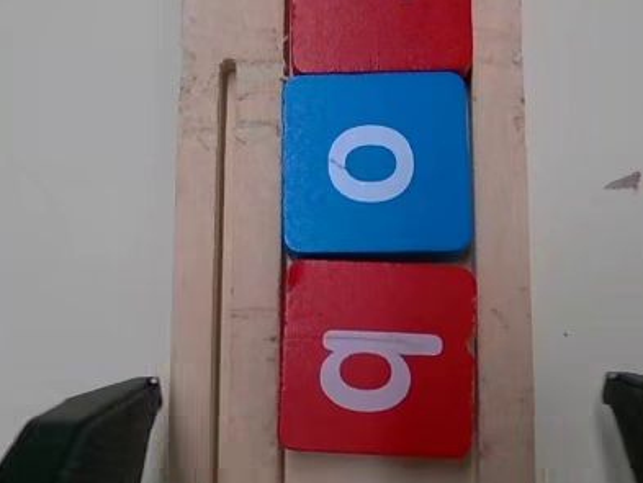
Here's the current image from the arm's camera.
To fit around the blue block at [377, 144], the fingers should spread 3.2 cm.
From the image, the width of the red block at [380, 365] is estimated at 3.1 cm.
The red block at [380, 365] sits 10.4 cm from the camera.
